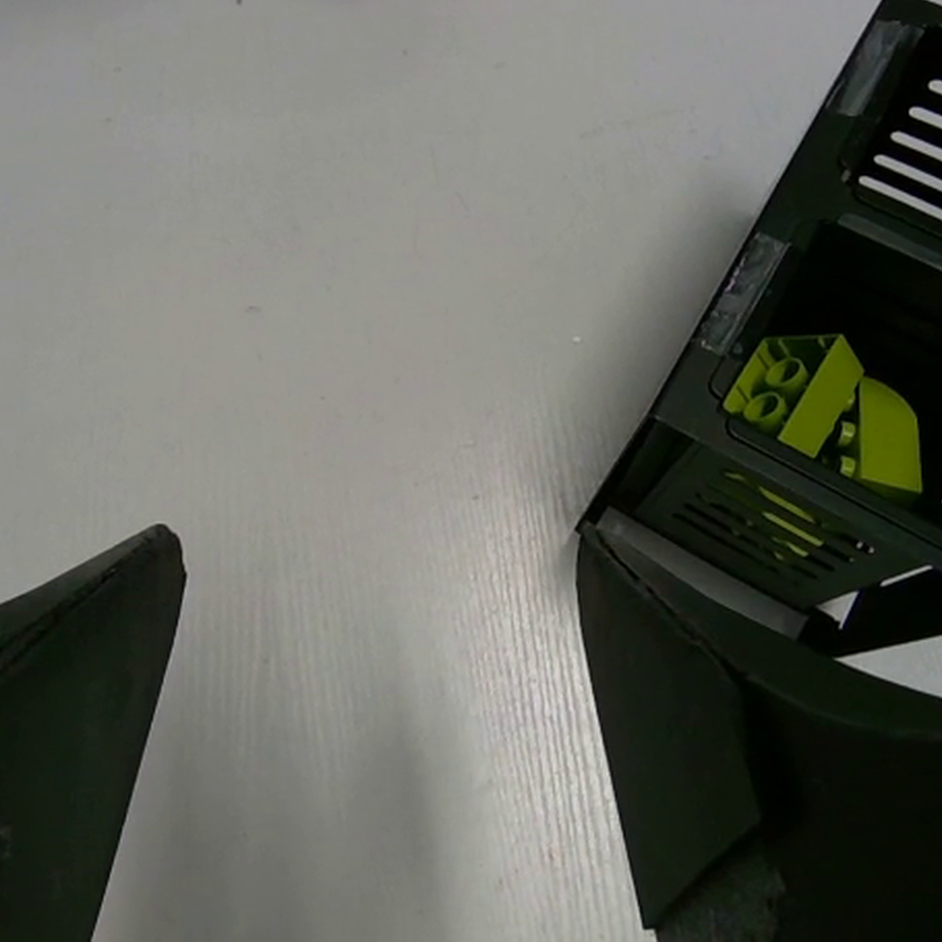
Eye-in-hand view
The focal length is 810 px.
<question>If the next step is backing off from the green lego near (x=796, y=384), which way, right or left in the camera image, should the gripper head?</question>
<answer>Left.</answer>
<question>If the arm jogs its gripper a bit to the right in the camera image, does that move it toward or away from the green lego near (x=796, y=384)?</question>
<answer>Toward.</answer>
